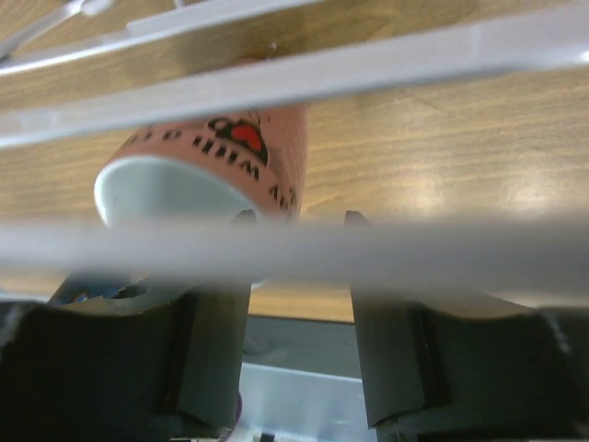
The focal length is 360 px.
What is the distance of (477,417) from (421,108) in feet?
0.491

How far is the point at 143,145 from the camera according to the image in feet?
0.393

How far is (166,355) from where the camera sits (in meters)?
0.072

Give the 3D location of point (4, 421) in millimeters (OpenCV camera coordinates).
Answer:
(-33, 21, 40)

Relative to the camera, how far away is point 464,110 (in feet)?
0.555

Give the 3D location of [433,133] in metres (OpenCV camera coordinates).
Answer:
(0.066, -0.049, 0.180)

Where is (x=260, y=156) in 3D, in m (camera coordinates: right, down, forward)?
(-0.015, -0.027, 0.130)

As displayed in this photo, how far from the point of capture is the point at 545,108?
161 mm

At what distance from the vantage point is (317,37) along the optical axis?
0.151 m

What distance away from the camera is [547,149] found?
17.2 cm

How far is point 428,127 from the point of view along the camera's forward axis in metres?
0.178

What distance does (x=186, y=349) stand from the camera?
0.258 feet

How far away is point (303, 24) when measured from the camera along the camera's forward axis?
0.149m
